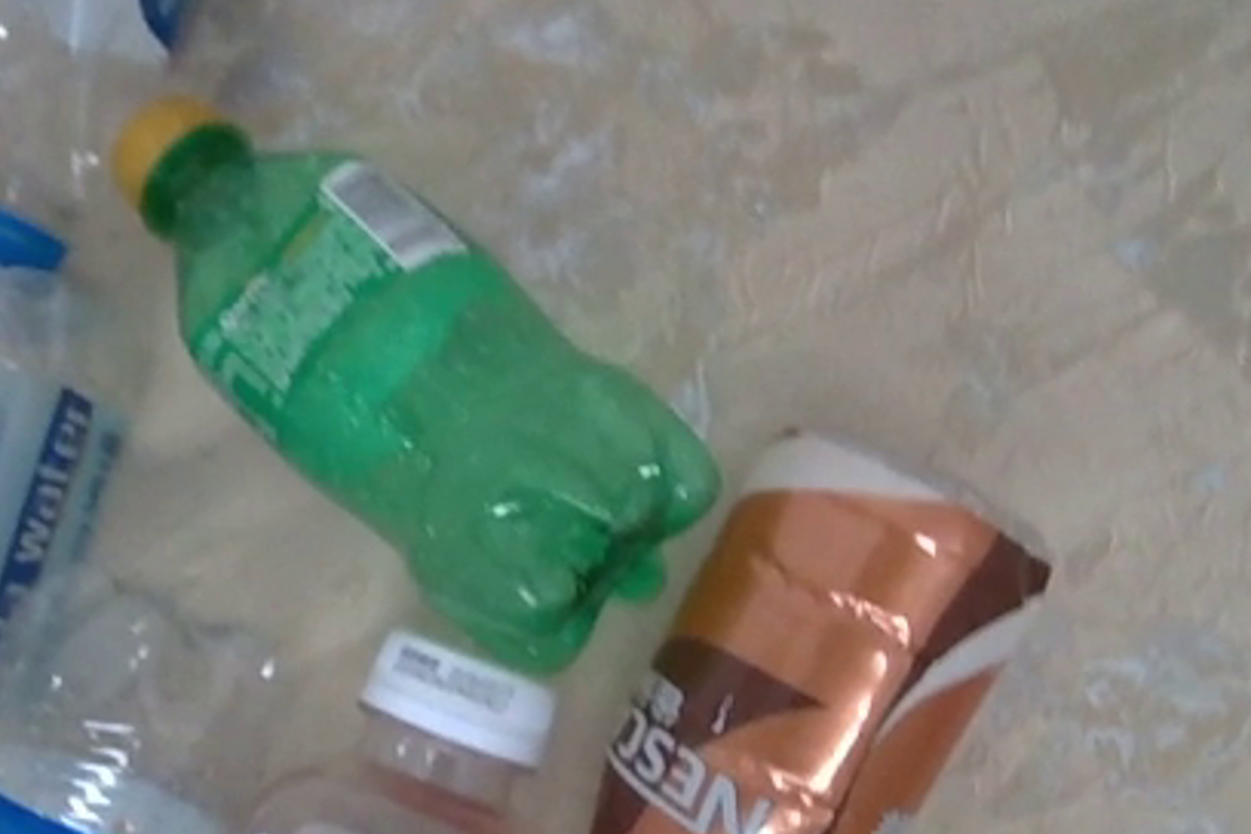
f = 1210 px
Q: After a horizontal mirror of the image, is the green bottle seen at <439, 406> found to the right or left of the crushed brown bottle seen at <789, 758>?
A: right
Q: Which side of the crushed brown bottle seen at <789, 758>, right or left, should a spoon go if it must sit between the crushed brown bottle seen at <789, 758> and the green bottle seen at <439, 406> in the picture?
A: left
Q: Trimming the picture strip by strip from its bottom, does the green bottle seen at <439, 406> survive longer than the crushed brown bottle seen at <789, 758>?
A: yes
